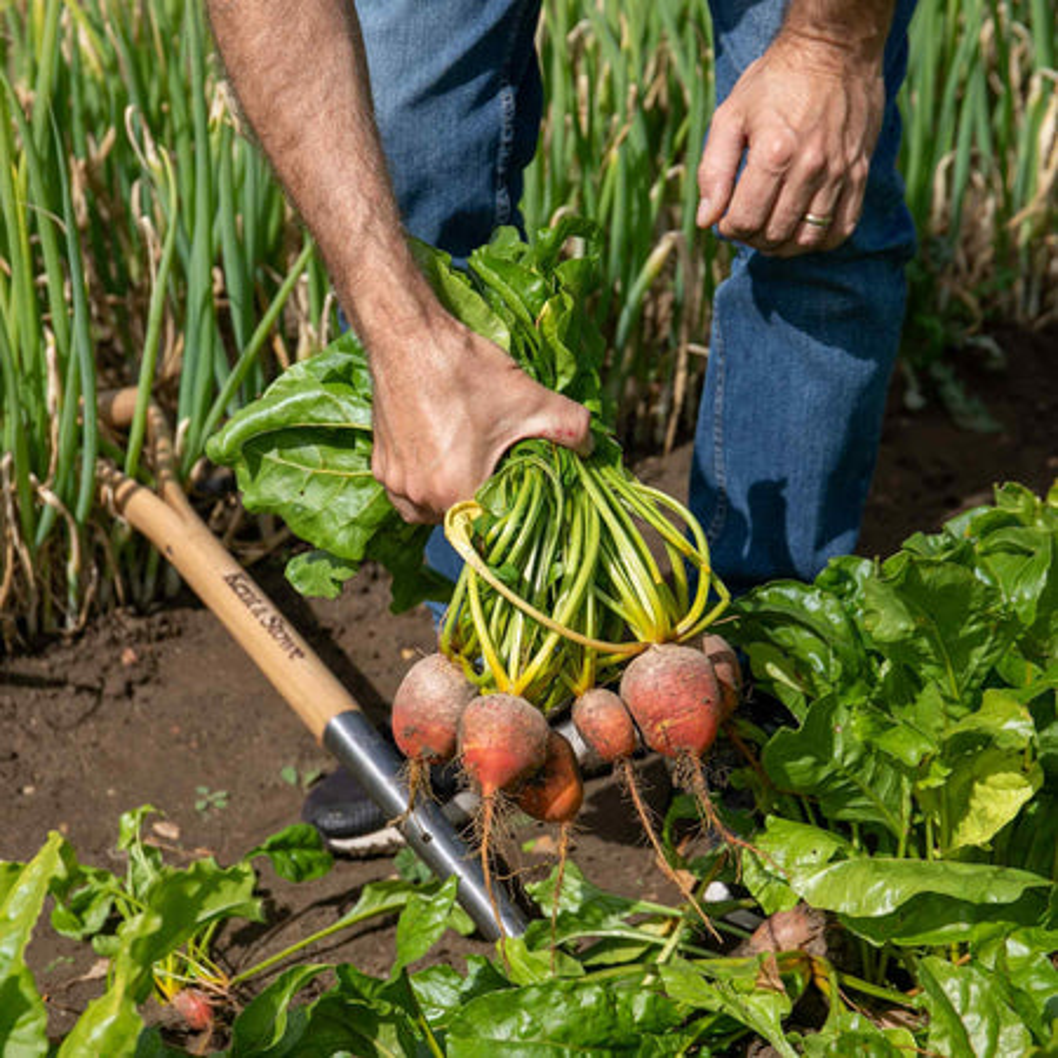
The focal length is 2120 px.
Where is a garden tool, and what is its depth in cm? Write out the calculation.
Pixel: (292, 664)
Endpoints: (104, 400), (513, 936)
Apparent size = sqrt((513 - 104)^2 + (936 - 400)^2) = 674 px
Physical size ≈ 60.0 cm
Distance = focal length * physical size / apparent size = 2120 * 60.0 / 674 = 188.7 cm
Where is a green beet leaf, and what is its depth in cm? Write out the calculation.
Pixel: (906, 882)
Endpoints: (791, 885), (1047, 880)
Apparent size = sqrt((1047 - 791)^2 + (885 - 880)^2) = 256 px
Physical size ≈ 17.9 cm
Distance = focal length * physical size / apparent size = 2120 * 17.9 / 256 = 148.2 cm
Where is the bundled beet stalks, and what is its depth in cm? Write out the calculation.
Pixel: (525, 553)
Endpoints: (422, 248), (661, 859)
Apparent size = sqrt((661 - 422)^2 + (859 - 248)^2) = 656 px
Physical size ≈ 47.7 cm
Distance = focal length * physical size / apparent size = 2120 * 47.7 / 656 = 154.2 cm
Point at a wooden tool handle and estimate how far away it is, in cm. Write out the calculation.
Pixel: (231, 600)
Endpoints: (106, 464), (337, 713)
Apparent size = sqrt((337 - 106)^2 + (713 - 464)^2) = 340 px
Physical size ≈ 30.8 cm
Distance = focal length * physical size / apparent size = 2120 * 30.8 / 340 = 192.0 cm
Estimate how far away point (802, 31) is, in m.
1.67
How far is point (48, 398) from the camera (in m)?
2.06
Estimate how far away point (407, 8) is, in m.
1.80
